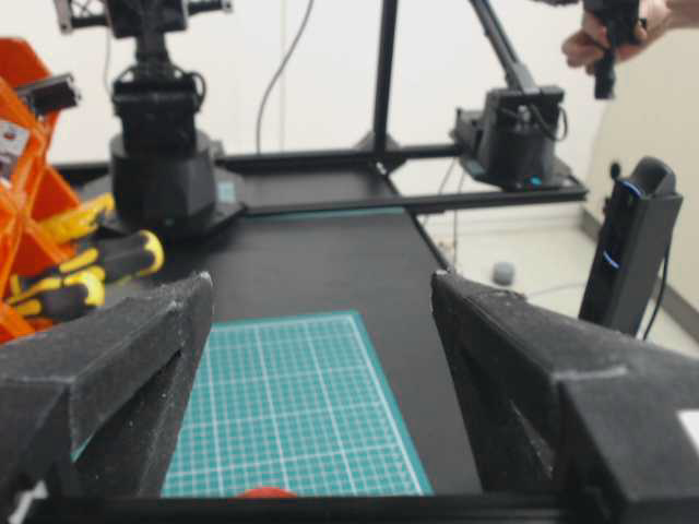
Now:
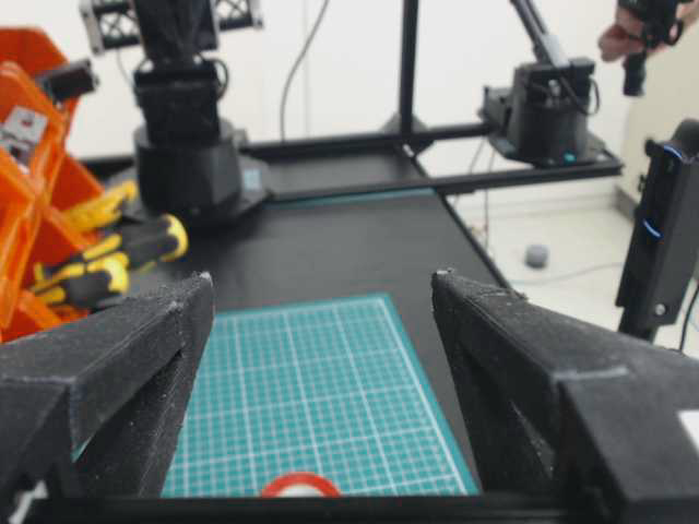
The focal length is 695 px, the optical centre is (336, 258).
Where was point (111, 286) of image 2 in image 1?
[88, 300]
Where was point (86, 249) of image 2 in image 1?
[63, 262]
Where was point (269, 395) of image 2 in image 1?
[238, 409]
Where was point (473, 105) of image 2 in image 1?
[446, 125]
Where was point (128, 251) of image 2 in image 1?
[104, 265]
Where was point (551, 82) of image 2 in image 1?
[520, 108]
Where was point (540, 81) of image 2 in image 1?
[510, 106]
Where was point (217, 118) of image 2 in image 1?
[194, 130]
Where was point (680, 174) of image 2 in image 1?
[638, 209]
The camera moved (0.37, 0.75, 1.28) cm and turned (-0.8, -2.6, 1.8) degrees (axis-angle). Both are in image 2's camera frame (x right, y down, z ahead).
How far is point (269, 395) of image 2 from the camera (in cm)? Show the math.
Same point in image 1: (238, 409)
Lens distortion: small
Corrected for the turn = (238, 409) rotated by (0.8, 2.6, -1.8) degrees = (275, 401)
Parallax in x = 275 - 269 = 6 px, too small to triangulate
Depth by eye ≈ 58.8 cm
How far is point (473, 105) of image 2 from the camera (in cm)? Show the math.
Same point in image 1: (446, 125)
Lens distortion: small
Corrected for the turn = (446, 125) rotated by (0.8, 2.6, -1.8) degrees = (474, 110)
Parallax in y = 110 - 105 = 5 px, too small to triangulate
Depth by eye ≈ 204.1 cm
